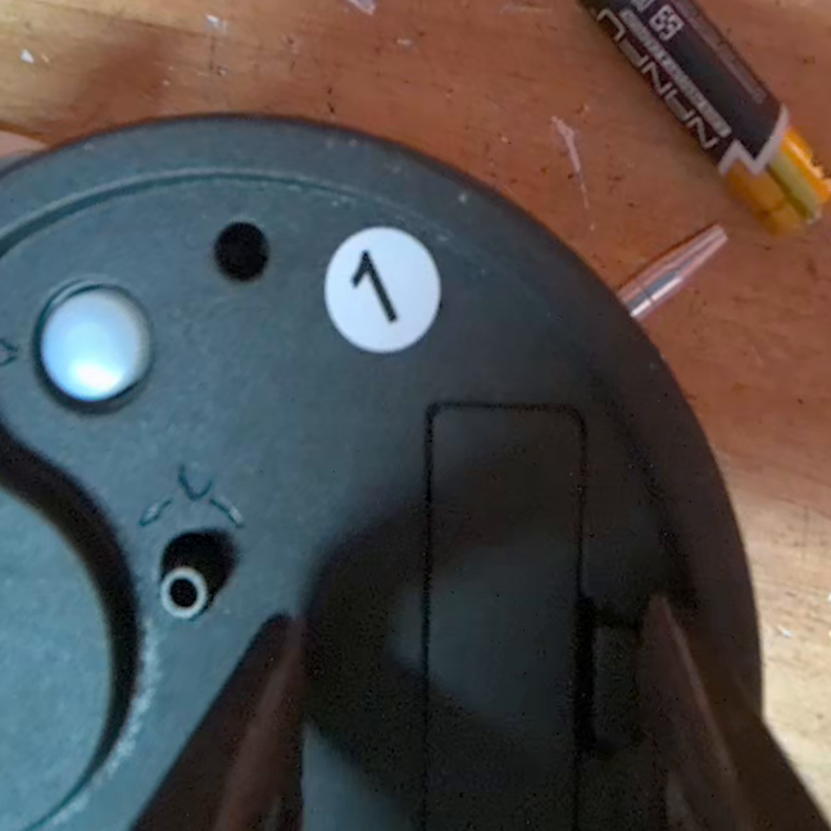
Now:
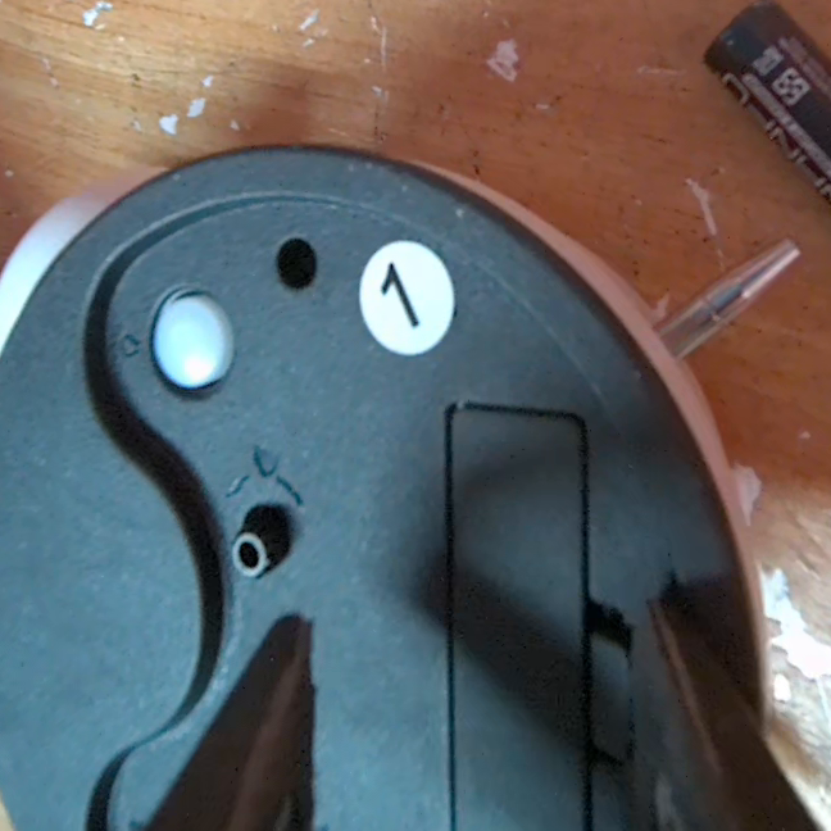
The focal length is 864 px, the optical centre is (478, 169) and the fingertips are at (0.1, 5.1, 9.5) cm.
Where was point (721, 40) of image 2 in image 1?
out of view
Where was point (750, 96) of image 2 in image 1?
[626, 32]
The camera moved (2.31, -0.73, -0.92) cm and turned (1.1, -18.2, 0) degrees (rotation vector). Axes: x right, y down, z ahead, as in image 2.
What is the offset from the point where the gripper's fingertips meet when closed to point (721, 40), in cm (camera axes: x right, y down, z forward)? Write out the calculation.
Same point in image 1: out of view, so can't triangulate
Depth by eye ~ 13.1 cm
Right of the camera ~ 3.7 cm
Down from the camera ~ -1.8 cm
From the fingertips = (right, down, depth) - fingertips = (3.7, -1.8, 13.1) - (0.1, 5.1, 9.5) = (3.6, -6.9, 3.6) cm
Between the fingers? no
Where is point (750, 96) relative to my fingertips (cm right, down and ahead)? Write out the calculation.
Same point in image 1: (626, 32)
Lens distortion: small
Without the rotation = (626, 32) rotated by (-1.1, 18.2, 0) degrees = (935, 34)
Parallax in x = 935 - 750 = 185 px
Pixels from centre = 935 - 478 = 457 px
Depth = (focal length * move right - pixels from centre * move ahead) / parallax = (864 * 2.31 - 457 * (-0.92)) / 185 = (1995.84 - (-420.44)) / 185 = 2416.28 / 185 = 13.1 cm
Right of the camera = (x - centre x) * depth / focal length = (750 - 478) * 13.1 / 864 = 4.1 cm
Down from the camera = (y - centre y) * depth / focal length = (96 - 169) * 13.1 / 864 = -1.1 cm
From the fingertips = (right, down, depth) - fingertips = (4.1, -1.1, 13.1) - (0.1, 5.1, 9.5) = (4.0, -6.2, 3.6) cm
Between the fingers? no
